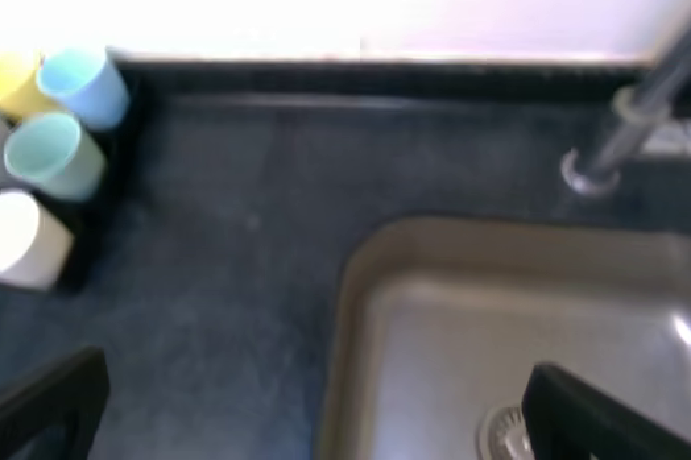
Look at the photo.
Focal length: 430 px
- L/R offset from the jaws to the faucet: right: 23.3 centimetres
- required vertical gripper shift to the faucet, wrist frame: up: 0.7 centimetres
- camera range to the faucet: 31.3 centimetres
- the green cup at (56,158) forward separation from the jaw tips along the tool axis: 32.5 centimetres
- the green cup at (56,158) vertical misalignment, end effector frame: down: 6.3 centimetres
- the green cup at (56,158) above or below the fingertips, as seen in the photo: above
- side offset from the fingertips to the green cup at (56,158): left: 25.9 centimetres
